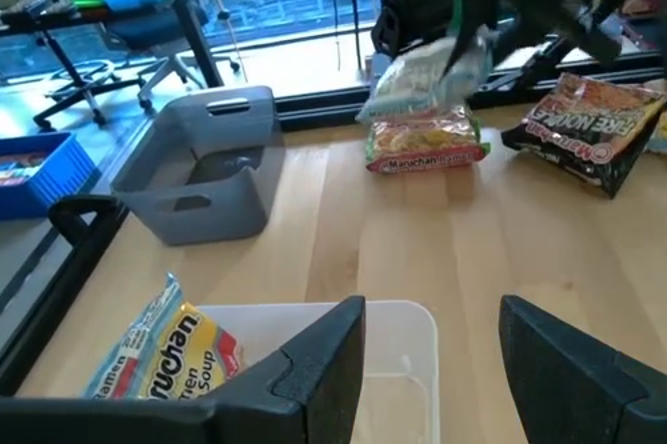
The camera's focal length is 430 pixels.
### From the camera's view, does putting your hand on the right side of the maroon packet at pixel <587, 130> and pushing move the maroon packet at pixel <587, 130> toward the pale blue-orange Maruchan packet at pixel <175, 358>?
Yes.

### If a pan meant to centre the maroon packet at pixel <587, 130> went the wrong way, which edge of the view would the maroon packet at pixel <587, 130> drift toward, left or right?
Right.

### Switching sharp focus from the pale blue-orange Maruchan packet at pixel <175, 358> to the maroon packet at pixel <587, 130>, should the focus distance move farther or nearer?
Farther.

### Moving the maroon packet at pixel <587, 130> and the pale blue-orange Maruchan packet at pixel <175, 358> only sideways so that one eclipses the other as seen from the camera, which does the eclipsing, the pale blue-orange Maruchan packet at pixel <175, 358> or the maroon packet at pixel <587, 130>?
The pale blue-orange Maruchan packet.

